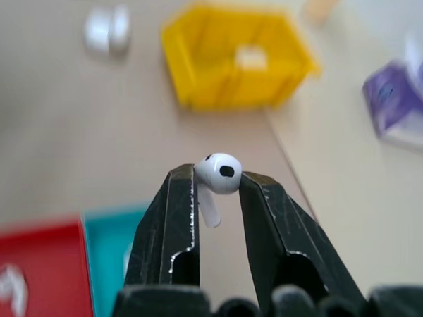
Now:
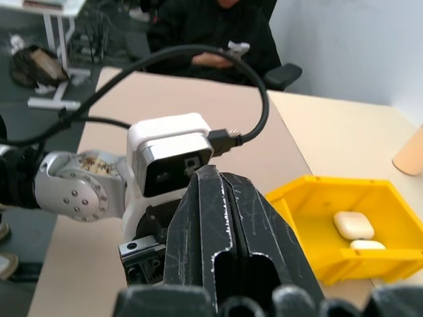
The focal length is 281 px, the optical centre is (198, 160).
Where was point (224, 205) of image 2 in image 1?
on the gripper
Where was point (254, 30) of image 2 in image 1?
out of view
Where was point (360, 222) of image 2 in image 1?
[256, 57]
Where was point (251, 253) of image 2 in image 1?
on the gripper
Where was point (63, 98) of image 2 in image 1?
out of view
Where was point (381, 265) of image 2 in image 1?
[264, 85]
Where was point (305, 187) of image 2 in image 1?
[198, 17]
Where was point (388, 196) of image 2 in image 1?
[282, 28]
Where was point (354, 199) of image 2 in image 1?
[251, 34]
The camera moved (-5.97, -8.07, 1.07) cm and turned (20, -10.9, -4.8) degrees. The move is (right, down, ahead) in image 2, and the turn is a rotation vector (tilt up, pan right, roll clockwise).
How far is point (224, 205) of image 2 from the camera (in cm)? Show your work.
In image 1: it moves with the camera, so can't triangulate
Depth ≈ 6.9 cm
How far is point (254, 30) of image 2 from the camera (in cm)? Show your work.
In image 1: out of view, so can't triangulate
Depth ≈ 106.7 cm
